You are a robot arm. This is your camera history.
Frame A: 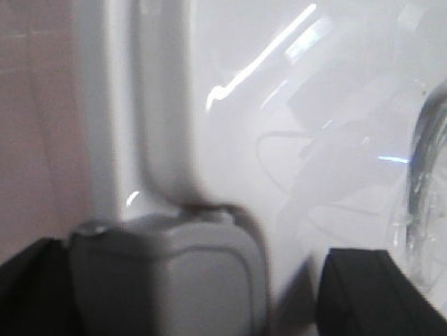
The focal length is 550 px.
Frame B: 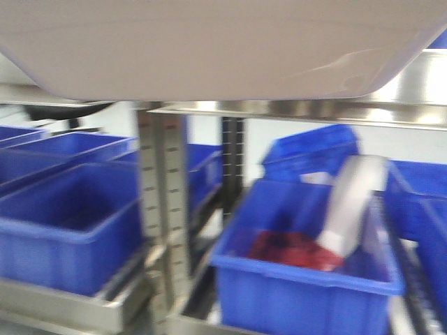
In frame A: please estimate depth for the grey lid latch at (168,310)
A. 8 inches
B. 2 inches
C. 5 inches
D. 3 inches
D
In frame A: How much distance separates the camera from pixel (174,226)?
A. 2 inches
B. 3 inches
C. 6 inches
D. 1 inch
B
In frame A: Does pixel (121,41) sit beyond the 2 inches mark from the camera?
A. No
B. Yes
B
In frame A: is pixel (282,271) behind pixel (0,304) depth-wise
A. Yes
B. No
A
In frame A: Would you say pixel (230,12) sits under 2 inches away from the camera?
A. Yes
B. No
B
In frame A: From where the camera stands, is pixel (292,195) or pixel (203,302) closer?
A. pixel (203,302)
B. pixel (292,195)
A
